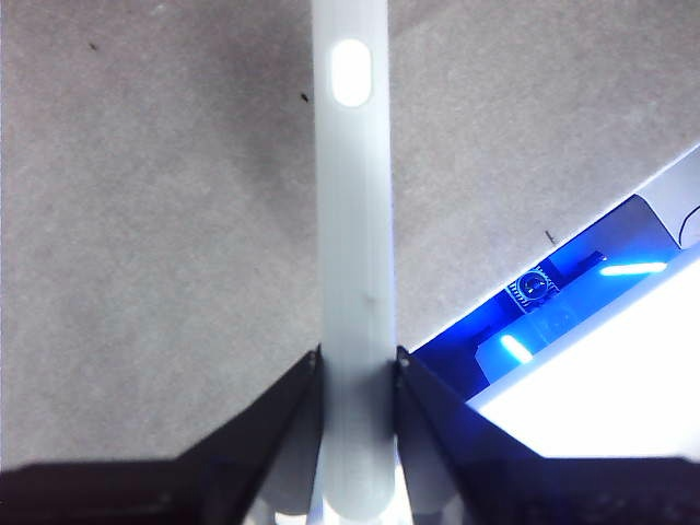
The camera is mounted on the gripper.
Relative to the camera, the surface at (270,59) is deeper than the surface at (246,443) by 7.6 inches.
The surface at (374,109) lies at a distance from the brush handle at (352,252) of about 1.3 inches.
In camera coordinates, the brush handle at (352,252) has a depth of 4.4 inches.
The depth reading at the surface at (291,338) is 11.2 inches.
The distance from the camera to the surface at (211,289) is 11.2 inches.
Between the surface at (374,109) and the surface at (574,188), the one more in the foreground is the surface at (374,109).
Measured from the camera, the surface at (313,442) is 4.4 inches away.
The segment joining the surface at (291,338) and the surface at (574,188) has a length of 7.1 inches.
